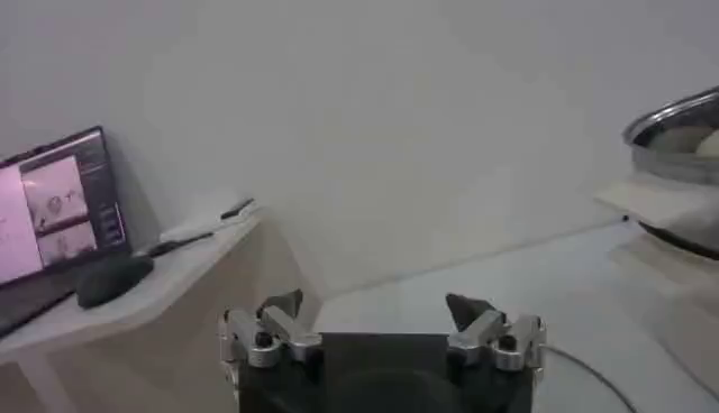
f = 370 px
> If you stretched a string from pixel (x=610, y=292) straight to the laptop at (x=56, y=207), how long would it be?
36.4 inches
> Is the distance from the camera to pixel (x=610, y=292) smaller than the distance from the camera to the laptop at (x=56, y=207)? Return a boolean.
True
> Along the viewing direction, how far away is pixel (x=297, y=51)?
23.9 inches
